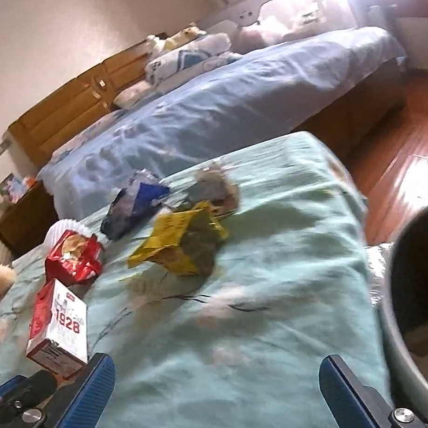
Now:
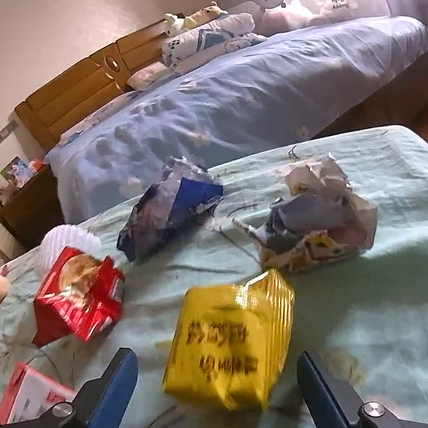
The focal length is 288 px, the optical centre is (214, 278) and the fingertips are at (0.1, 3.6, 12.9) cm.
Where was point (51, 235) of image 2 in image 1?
[54, 227]
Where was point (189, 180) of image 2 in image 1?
[146, 184]
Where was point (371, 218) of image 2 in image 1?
[235, 190]
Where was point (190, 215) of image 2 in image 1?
[147, 207]
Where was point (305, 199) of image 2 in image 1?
[201, 186]
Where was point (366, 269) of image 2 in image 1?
[236, 221]
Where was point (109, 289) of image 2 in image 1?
[94, 254]
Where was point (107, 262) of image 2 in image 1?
[93, 237]
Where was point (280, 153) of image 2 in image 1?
[213, 162]
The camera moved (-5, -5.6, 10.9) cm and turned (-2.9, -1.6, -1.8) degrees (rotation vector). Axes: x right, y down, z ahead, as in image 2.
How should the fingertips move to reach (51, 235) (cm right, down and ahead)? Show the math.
In image 1: (54, 227)
Lens distortion: too large to triangulate
Depth ≈ 26.4 cm
Right of the camera ≈ -17.1 cm
Down from the camera ≈ -4.5 cm
From the fingertips = (right, down, depth) − fingertips = (-17.1, -4.5, 26.4) − (0.1, 3.6, 12.9) = (-17.2, -8.1, 13.5) cm
Between the fingers? no
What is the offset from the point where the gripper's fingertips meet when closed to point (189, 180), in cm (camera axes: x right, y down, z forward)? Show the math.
In image 1: (146, 184)
Lens distortion: too large to triangulate
Depth ≈ 21.5 cm
Right of the camera ≈ -1.9 cm
Down from the camera ≈ -7.7 cm
From the fingertips = (right, down, depth) − fingertips = (-1.9, -7.7, 21.5) − (0.1, 3.6, 12.9) = (-2.0, -11.3, 8.6) cm
Between the fingers? no
